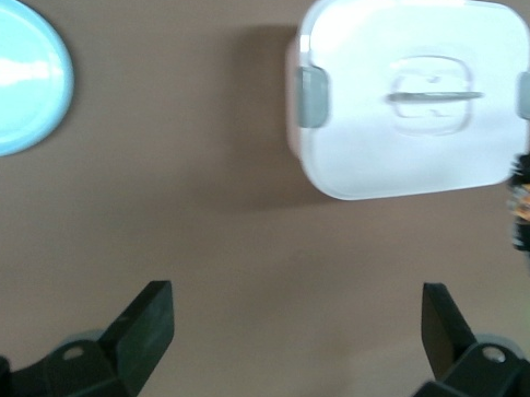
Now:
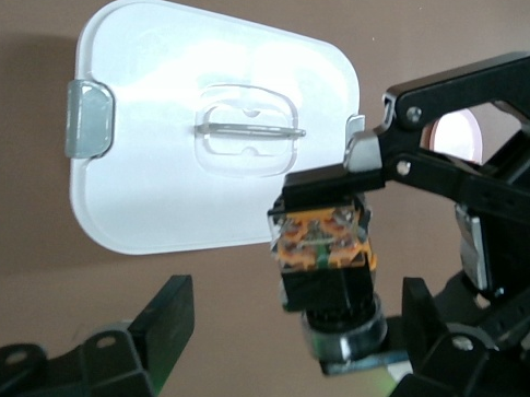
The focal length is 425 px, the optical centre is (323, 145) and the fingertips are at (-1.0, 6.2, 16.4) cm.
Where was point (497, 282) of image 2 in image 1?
out of view
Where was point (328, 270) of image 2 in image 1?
out of view
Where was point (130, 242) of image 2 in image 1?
[345, 191]
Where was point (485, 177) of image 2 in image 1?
out of view
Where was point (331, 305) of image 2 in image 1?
out of view
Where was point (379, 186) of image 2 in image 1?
out of view
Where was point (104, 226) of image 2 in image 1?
[329, 180]
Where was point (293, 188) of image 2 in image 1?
[528, 168]
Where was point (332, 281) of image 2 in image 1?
out of view
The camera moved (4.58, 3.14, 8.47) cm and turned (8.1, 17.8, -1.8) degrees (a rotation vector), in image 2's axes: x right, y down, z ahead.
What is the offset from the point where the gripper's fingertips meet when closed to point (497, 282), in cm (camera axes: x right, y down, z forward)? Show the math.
Match in image 1: out of view, so can't triangulate
Estimated depth ≈ 16.4 cm
Right of the camera = (x − centre x) × depth ÷ focal length = (497 − 323) × 16.4 ÷ 425 = 6.7 cm
Down from the camera = (y − centre y) × depth ÷ focal length = (282 − 145) × 16.4 ÷ 425 = 5.3 cm
Offset = (right, down, depth) − fingertips = (6.7, 5.3, 16.4) − (-1.0, 6.2, 16.4) = (7.7, -0.9, 0.0) cm
Would the fingertips close on that exact spot? no
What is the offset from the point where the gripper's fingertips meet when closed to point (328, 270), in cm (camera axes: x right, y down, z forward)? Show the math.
Match in image 1: out of view, so can't triangulate
Estimated depth ≈ 15.8 cm
Right of the camera = (x − centre x) × depth ÷ focal length = (328 − 323) × 15.8 ÷ 425 = 0.2 cm
Down from the camera = (y − centre y) × depth ÷ focal length = (270 − 145) × 15.8 ÷ 425 = 4.6 cm
Offset = (right, down, depth) − fingertips = (0.2, 4.6, 15.8) − (-1.0, 6.2, 16.4) = (1.2, -1.6, -0.6) cm
Would the fingertips close on that exact spot? maybe
